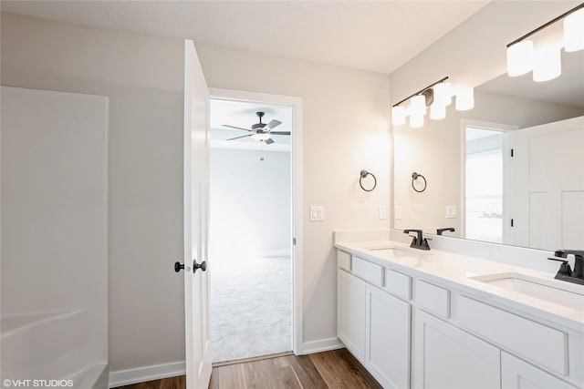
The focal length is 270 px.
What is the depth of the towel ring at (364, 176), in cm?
238.9
